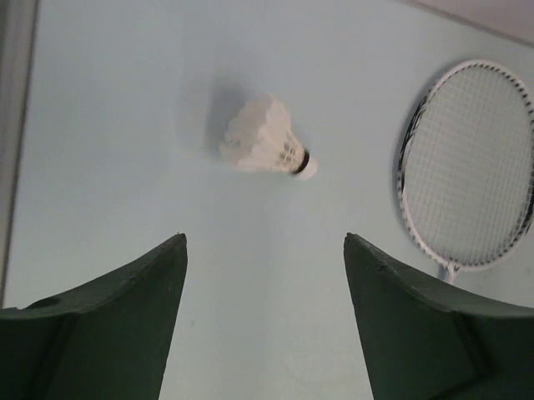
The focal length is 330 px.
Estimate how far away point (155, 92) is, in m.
0.272
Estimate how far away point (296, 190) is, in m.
0.309
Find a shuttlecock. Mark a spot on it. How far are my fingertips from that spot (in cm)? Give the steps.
Where the fingertips would meet: pixel (265, 241), depth ≈ 14.9 cm
Shuttlecock: pixel (260, 142), depth ≈ 24.2 cm
Forward = object depth − fingertip depth = 24.2 − 14.9 = 9.3 cm
Right of the fingertips ≈ -0.5 cm
Down from the fingertips ≈ -6.3 cm
Total distance = √(forward² + right² + down²) = √(9.3² + (-0.5)² + (-6.3)²) = 11.2 cm
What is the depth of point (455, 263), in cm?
36.1
